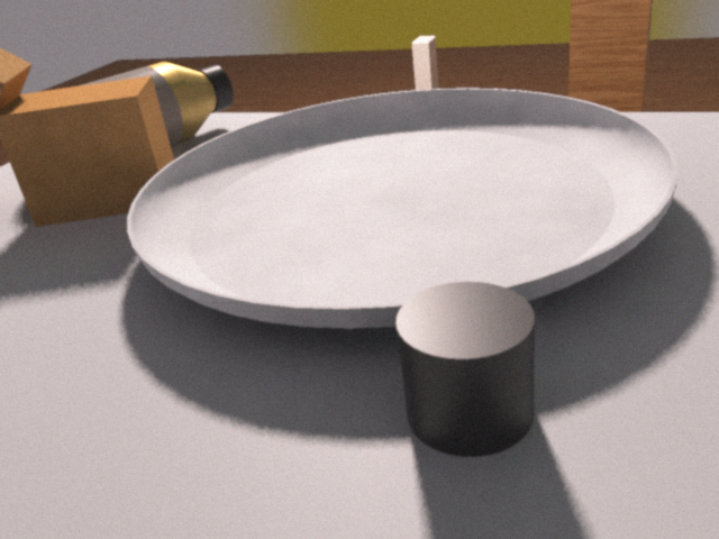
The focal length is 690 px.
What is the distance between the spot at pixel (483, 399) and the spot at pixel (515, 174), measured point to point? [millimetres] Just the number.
181
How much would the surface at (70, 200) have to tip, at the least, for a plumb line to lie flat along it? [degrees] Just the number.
0
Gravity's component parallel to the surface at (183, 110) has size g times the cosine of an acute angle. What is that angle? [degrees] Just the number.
0
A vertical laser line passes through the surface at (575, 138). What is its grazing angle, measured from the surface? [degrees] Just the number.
66
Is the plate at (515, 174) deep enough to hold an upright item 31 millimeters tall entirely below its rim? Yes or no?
no
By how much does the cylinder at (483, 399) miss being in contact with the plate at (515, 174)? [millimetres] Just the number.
5
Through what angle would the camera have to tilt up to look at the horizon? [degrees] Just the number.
29
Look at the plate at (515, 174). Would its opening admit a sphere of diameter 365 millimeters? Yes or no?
no
